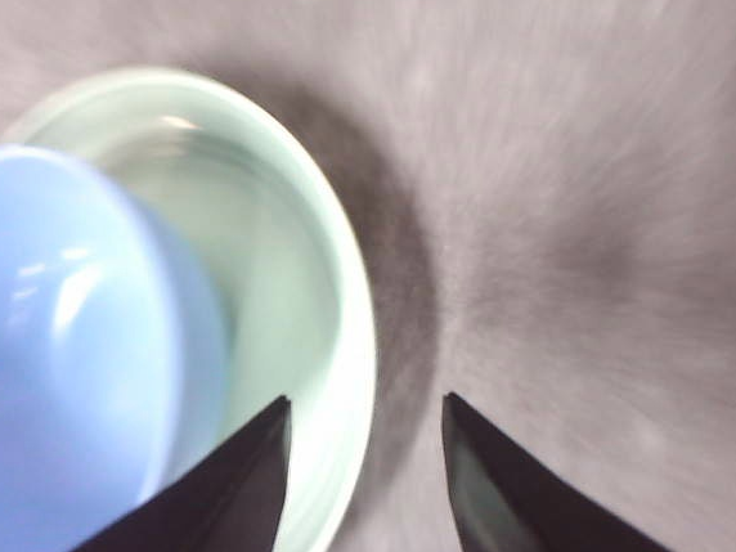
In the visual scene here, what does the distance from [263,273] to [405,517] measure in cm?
9.3

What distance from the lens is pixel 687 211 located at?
15.7cm

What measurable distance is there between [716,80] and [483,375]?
0.103 m

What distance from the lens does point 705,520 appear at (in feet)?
0.493

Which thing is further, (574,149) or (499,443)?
(574,149)

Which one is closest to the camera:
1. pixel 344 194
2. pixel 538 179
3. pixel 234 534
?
pixel 234 534

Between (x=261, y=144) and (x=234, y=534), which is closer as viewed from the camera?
(x=234, y=534)

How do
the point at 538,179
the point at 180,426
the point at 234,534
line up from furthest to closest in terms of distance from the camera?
1. the point at 538,179
2. the point at 180,426
3. the point at 234,534

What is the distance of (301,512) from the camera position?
0.610 ft

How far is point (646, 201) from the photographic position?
0.161m

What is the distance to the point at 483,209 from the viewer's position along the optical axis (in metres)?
0.179

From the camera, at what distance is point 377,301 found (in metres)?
0.190

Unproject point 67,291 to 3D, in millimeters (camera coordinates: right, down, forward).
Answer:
(-115, 6, 223)

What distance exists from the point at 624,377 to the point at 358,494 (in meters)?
0.089

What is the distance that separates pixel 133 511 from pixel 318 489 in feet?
0.367

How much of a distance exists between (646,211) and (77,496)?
0.686 ft

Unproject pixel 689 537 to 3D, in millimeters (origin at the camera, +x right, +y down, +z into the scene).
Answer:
(83, 68, 151)

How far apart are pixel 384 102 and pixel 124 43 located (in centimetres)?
12.6

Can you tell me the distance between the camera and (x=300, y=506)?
187mm

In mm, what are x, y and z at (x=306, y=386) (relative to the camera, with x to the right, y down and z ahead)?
(-20, 36, 188)

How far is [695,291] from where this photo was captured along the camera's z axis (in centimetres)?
15.5

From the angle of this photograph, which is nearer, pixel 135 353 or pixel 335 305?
pixel 335 305

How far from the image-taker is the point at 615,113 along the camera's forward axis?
0.544 ft
